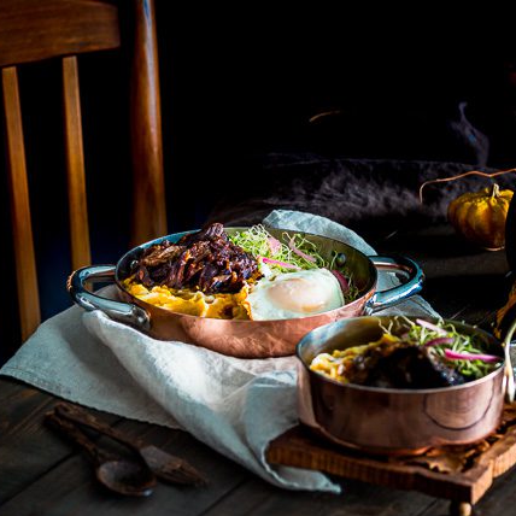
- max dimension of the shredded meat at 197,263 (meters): 0.10
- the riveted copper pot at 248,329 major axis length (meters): 0.26
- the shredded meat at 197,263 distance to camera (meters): 1.27
